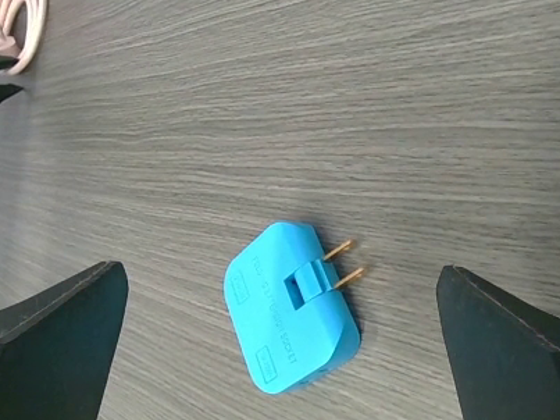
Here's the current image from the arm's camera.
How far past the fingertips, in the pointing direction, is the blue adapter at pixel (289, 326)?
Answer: Approx. 2.7 cm.
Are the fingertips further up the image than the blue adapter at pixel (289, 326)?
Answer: Yes.
